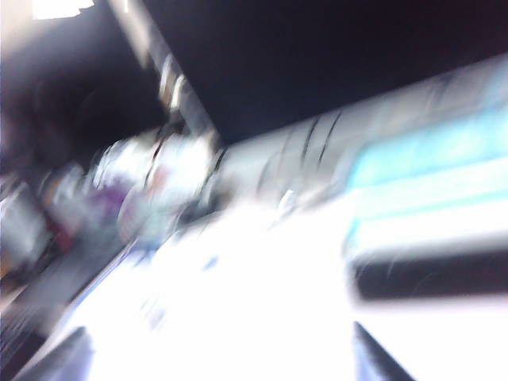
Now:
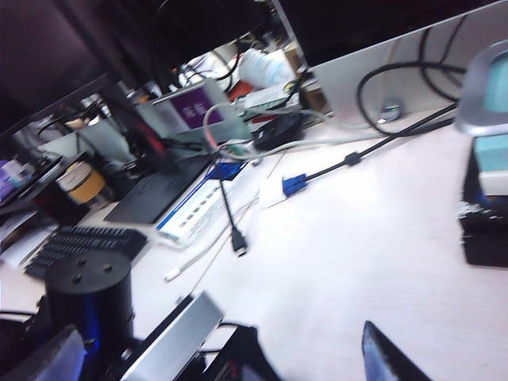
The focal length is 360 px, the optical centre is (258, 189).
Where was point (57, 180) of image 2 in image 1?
out of view
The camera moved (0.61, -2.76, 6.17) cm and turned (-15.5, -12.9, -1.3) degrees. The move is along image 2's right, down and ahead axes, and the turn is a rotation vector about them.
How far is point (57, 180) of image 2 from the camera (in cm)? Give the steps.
Same point in image 1: out of view, so can't triangulate
Depth by eye ≈ 78.6 cm
